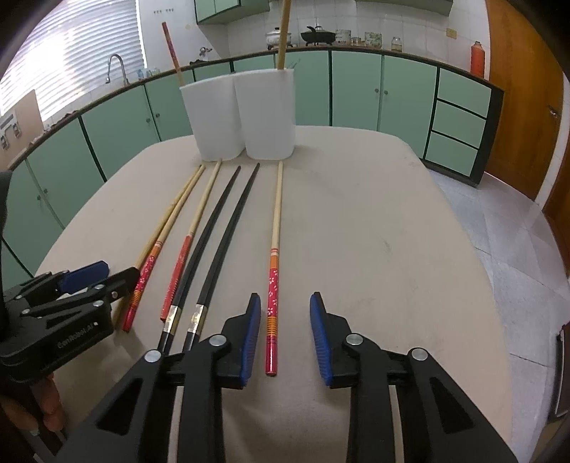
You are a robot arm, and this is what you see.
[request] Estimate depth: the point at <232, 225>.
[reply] 189 mm, roughly.
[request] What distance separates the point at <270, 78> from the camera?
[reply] I'd estimate 193 mm.
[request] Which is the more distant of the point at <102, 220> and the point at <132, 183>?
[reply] The point at <132, 183> sits farther back.
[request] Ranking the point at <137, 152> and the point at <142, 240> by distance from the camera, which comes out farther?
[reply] The point at <137, 152> sits farther back.
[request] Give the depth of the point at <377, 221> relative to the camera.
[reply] Around 183 mm.
